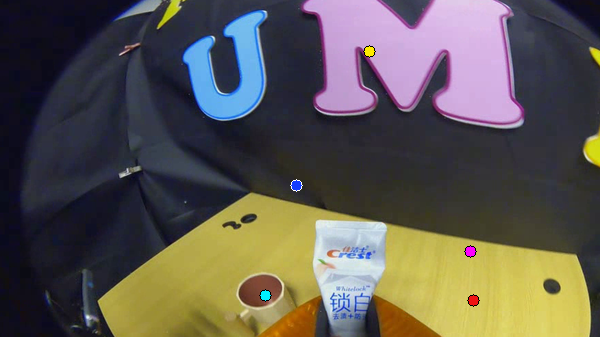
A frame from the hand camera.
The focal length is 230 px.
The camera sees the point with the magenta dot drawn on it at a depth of 13.4 inches.
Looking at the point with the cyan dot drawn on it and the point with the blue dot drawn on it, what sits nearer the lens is the point with the cyan dot drawn on it.
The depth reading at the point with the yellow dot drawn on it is 12.5 inches.
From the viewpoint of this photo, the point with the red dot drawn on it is 8.8 inches away.
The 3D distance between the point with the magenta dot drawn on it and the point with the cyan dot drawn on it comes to 17.2 inches.
